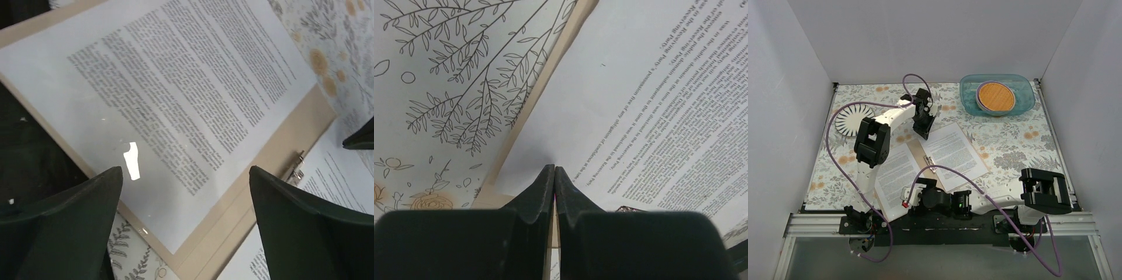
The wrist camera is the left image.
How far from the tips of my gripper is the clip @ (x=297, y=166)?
7.8 inches
